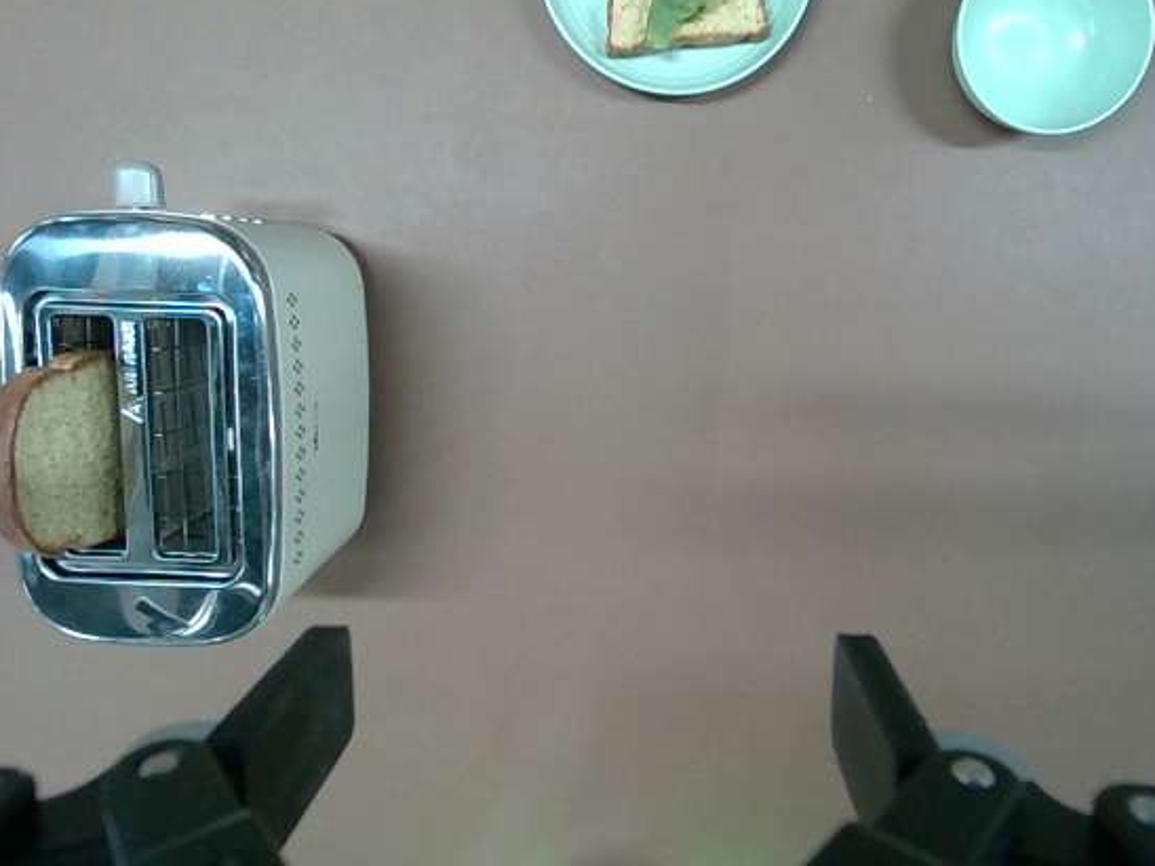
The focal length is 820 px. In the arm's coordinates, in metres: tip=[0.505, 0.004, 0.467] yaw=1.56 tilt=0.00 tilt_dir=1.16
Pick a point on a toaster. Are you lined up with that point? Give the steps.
Toaster: at (175, 420)
Spot straight below the gripper: (631, 395)
Gap right in the picture ~ -0.259 m
Gap up in the picture ~ 0.010 m (measured in the arm's xy plane; from this camera angle, the point appears below the landing spot)
Picture right, in the arm's axes = (cos(yaw), sin(yaw)) = (cos(1.56), sin(1.56)) = (0.011, 1.000)
Picture up, in the arm's axes = (-sin(yaw), cos(yaw)) = (-1.000, 0.011)
Move = gap right * picture right + gap up * picture up = -0.259 * (0.011, 1.000) + 0.010 * (-1.000, 0.011) = (-0.013, -0.259) m
Target = tip + move = (0.505, 0.004) + (-0.013, -0.259) = (0.492, -0.255) m
Length of the move = sqrt((-0.013)**2 + (-0.259)**2) = 0.259 m
Lined up (within 0.02 m)? 0.259 >= 0.02, so no
